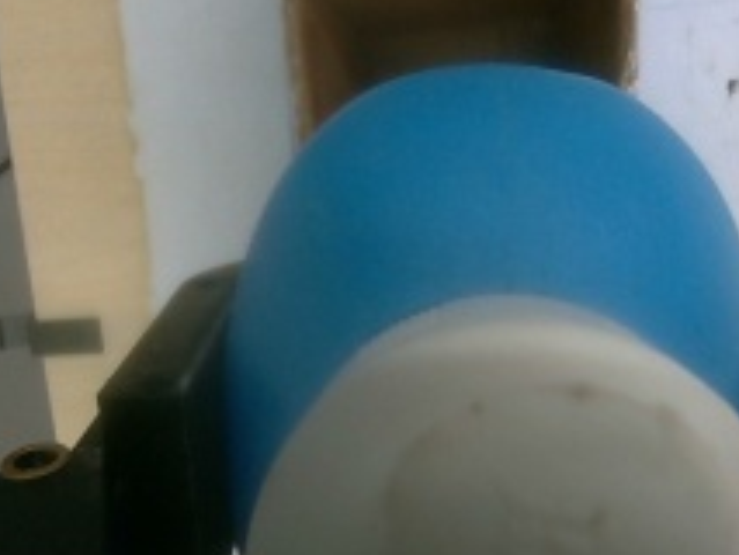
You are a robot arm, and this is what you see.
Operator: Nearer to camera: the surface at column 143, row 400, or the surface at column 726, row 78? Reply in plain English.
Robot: In the comparison between the surface at column 143, row 400 and the surface at column 726, row 78, the closer to the camera is the surface at column 143, row 400.
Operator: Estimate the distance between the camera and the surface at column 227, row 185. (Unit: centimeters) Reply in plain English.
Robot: The surface at column 227, row 185 appears at a camera distance of 41.0 cm.
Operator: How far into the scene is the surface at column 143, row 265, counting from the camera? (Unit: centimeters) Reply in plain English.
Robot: The surface at column 143, row 265 sits 43.8 cm from the camera.
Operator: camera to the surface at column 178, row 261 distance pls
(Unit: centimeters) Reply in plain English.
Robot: The picture puts the surface at column 178, row 261 at a depth of 42.0 cm.
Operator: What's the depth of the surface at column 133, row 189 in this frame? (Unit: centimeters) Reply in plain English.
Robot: The camera is separated from the surface at column 133, row 189 by 43.0 cm.
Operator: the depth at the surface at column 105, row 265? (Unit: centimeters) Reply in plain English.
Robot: From the lens, the surface at column 105, row 265 is about 44.1 cm away.
